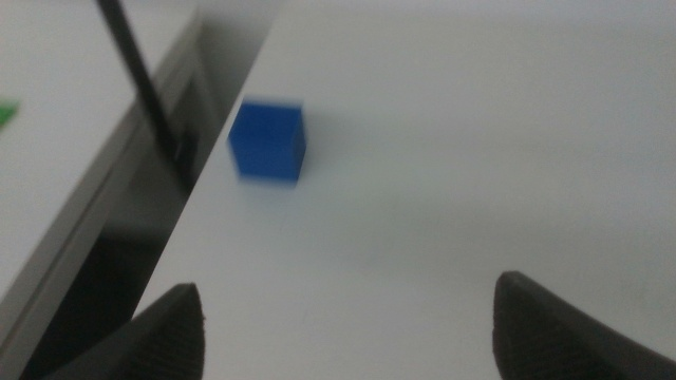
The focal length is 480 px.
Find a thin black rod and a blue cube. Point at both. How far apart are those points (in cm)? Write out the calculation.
Thin black rod: at (138, 73), depth: about 44.7 cm
Blue cube: at (268, 141), depth: about 36.8 cm
Difference in the image plane: about 15.1 cm
Depth difference = 44.7 - 36.8 = 7.9 cm
Total distance = sqrt(difference in the image plane^2 + depth difference^2) = sqrt(15.1^2 + 7.9^2) = 17.0 cm
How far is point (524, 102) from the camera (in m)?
0.461
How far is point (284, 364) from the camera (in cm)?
31.4
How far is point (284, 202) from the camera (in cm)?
39.8
